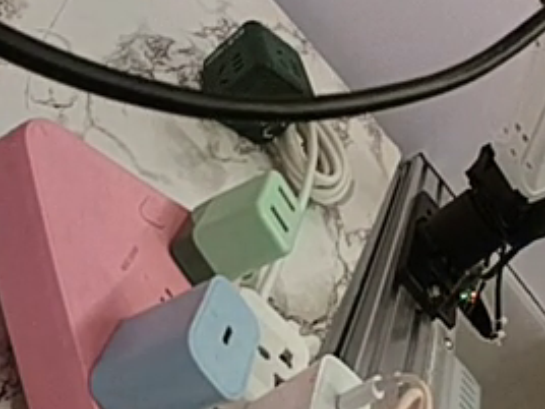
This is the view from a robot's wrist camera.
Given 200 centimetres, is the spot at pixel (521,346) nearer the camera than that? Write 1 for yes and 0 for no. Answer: 1
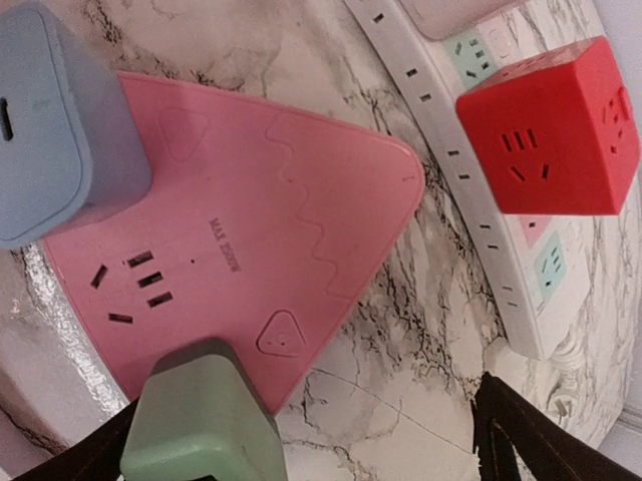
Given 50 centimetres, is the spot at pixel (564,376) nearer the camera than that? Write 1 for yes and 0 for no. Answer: 1
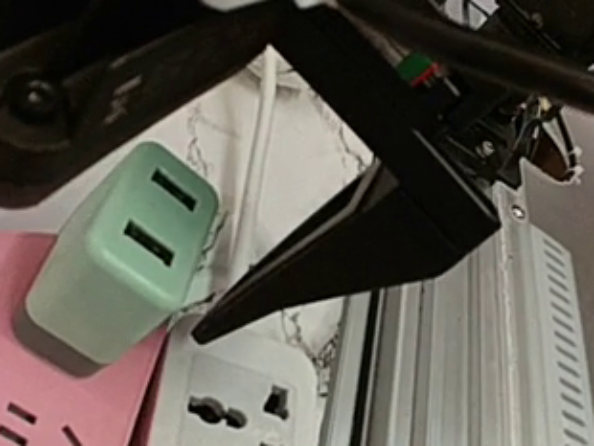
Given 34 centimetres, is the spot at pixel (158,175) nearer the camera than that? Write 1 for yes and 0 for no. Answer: 1
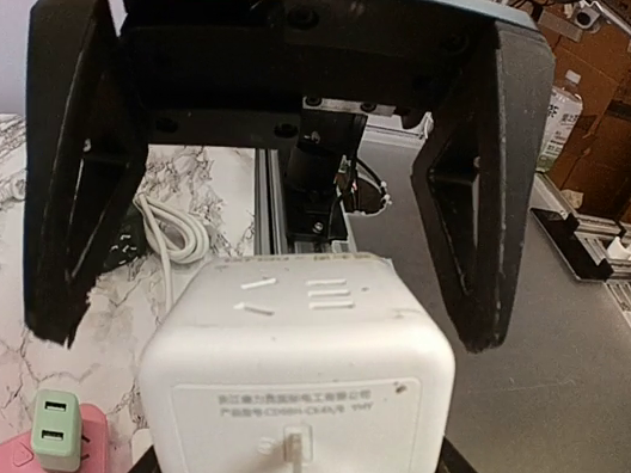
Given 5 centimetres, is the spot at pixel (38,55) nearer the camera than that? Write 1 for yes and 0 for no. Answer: 0
